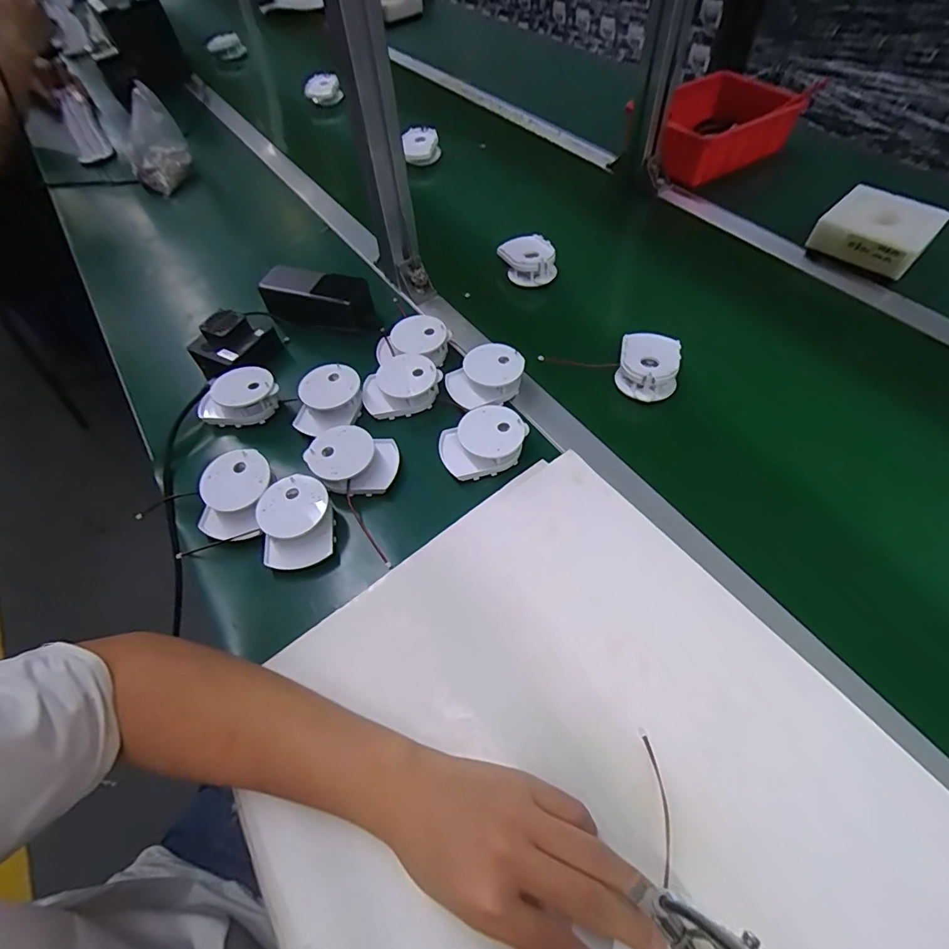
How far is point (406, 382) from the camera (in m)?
0.515
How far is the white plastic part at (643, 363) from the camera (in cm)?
53.4
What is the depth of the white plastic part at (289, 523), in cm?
45.0
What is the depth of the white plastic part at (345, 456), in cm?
48.2
